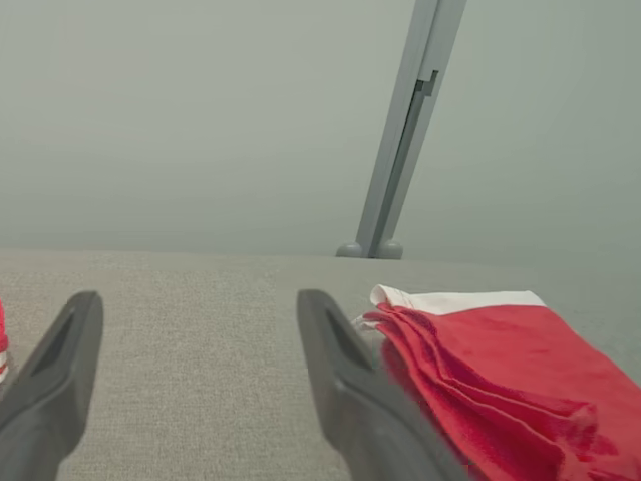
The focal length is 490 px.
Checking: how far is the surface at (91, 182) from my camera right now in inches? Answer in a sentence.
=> It's roughly 25.7 inches from the lens.
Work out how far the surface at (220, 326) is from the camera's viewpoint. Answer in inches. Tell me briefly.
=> Maybe 13.4 inches.
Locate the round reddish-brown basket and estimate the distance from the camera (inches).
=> I can't see the round reddish-brown basket here.
